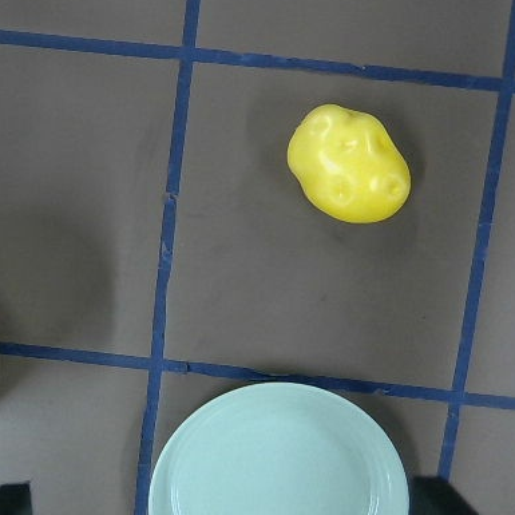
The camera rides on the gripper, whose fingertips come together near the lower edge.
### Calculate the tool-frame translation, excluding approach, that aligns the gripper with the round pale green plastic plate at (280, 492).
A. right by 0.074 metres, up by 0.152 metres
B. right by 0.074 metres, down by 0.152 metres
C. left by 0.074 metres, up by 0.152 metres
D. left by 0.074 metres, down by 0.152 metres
B

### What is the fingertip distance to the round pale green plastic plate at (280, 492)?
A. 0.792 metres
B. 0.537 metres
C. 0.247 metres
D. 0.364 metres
D

